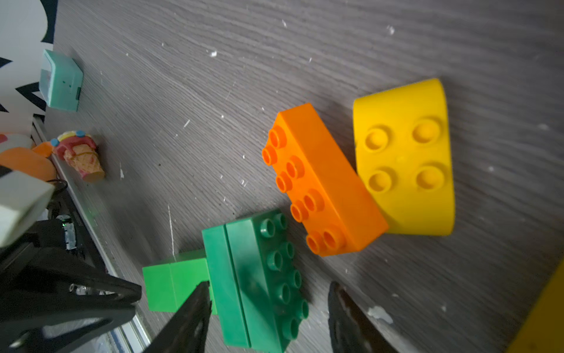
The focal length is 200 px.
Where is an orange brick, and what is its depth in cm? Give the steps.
Location: (333, 205)
Opposite edges: (279, 112), (356, 251)
Size in the image = √((356 - 279)² + (251 - 112)²) = 159 px
Real size ≈ 6.3 cm
Depth = focal length · real size / size in the image = 200 · 6.3 / 159 = 7.9 cm
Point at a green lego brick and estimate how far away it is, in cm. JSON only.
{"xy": [220, 262], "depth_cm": 11.3}
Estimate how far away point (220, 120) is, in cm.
15.3
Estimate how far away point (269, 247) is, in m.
0.11
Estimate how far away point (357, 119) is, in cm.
8.8
